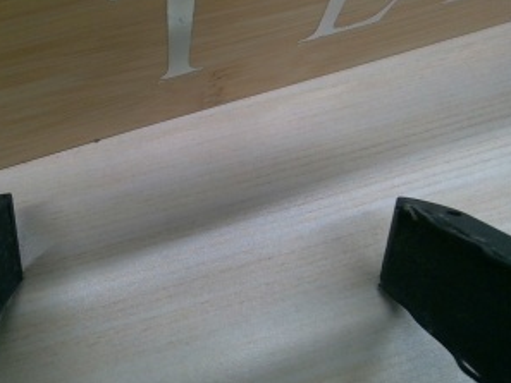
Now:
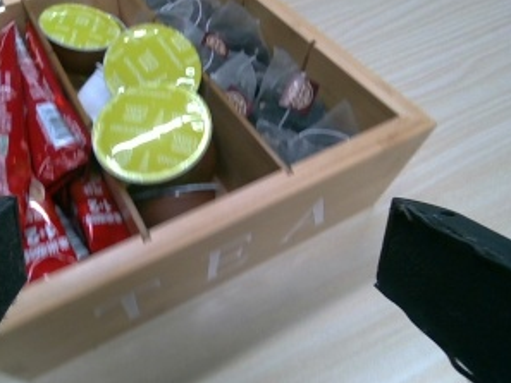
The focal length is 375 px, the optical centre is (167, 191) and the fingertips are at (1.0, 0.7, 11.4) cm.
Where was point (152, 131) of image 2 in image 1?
out of view
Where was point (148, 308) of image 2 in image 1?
[205, 64]
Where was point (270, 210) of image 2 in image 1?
out of view
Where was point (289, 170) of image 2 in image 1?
out of view
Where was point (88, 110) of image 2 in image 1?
out of view
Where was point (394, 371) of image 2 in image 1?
out of view
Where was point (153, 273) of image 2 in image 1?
out of view
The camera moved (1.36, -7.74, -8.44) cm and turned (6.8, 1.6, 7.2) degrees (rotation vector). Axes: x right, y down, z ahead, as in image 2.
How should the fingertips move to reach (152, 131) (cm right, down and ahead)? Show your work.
Same point in image 1: out of view, so can't triangulate
Estimated depth ≈ 16.8 cm
Right of the camera = (x - centre x) · depth / focal length = (152 - 167) · 16.8 / 375 = -0.7 cm
Down from the camera = (y - centre y) · depth / focal length = (131 - 191) · 16.8 / 375 = -2.7 cm
From the fingertips = (right, down, depth) - fingertips = (-0.7, -2.7, 16.8) - (1.0, 0.7, 11.4) = (-1.7, -3.4, 5.4) cm
Between the fingers? no
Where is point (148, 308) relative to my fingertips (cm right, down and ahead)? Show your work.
Same point in image 1: (205, 64)
Lens distortion: small
With the camera's turn undone = (205, 64) rotated by (-6.8, -1.6, -7.2) degrees = (180, 109)
Disparity in y = 109 - 308 = -199 px
Pixels from centre = 109 - 191 = -82 px
Depth = (focal length · move down - pixels from centre · move ahead) / disparity = (375 · (-7.74) - (-82) · (-8.44)) / (-199) = (-2902.5 - 692.08) / (-199) = -3594.58 / (-199) = 18.1 cm
Right of the camera = (x - centre x) · depth / focal length = (148 - 167) · 18.1 / 375 = -0.9 cm
Down from the camera = (y - centre y) · depth / focal length = (308 - 191) · 18.1 / 375 = 5.6 cm
From the fingertips = (right, down, depth) - fingertips = (-0.9, 5.6, 18.1) - (1.0, 0.7, 11.4) = (-1.9, 4.9, 6.7) cm
Between the fingers? no
